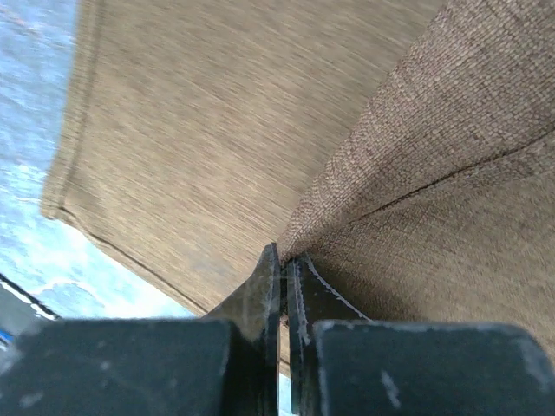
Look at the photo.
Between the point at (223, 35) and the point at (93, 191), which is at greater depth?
the point at (93, 191)
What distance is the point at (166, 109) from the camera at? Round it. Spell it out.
seventeen centimetres
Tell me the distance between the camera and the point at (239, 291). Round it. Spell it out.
ten centimetres
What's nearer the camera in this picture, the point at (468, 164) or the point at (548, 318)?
the point at (468, 164)
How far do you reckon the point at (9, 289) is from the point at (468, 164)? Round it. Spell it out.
thirty-two centimetres
